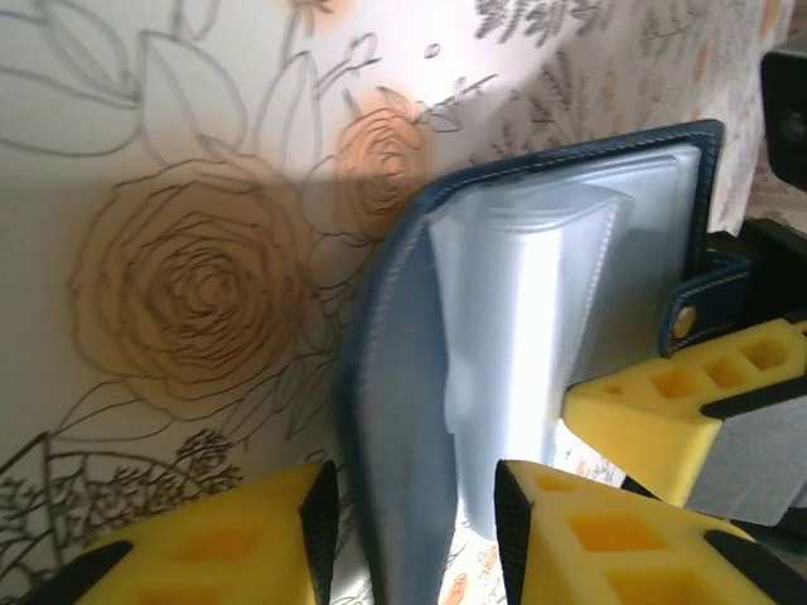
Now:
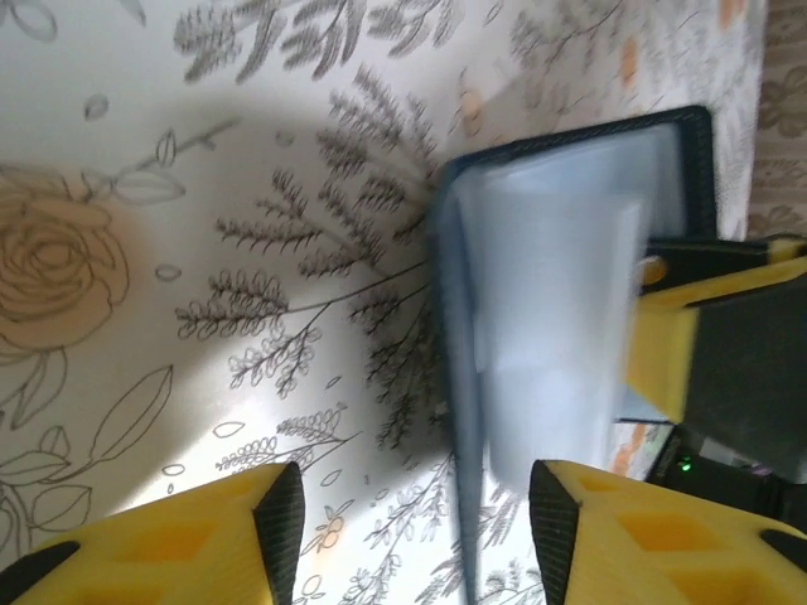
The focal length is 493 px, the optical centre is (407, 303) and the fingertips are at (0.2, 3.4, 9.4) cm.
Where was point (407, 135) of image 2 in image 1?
[574, 104]
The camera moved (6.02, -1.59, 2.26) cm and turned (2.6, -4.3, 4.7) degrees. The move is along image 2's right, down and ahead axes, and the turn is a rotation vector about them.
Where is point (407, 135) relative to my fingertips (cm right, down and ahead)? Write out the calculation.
In image 1: (574, 104)
Lens distortion: small
Without the rotation = (574, 104) rotated by (-2.6, 4.3, -4.7) degrees = (597, 110)
Shift in x = 597 - 407 = 190 px
Pixels from centre = 597 - 407 = 190 px
Depth = (focal length * move right - pixels from centre * move ahead) / shift = (493 * 6.02 - 190 * 2.26) / 190 = (2967.86 - 429.4) / 190 = 2538.46 / 190 = 13.4 cm
Right of the camera = (x - centre x) * depth / focal length = (407 - 407) * 13.4 / 493 = 0.0 cm
Down from the camera = (y - centre y) * depth / focal length = (135 - 303) * 13.4 / 493 = -4.6 cm
Offset = (right, down, depth) - fingertips = (0.0, -4.6, 13.4) - (0.2, 3.4, 9.4) = (-0.2, -8.0, 4.0) cm
Between the fingers? no
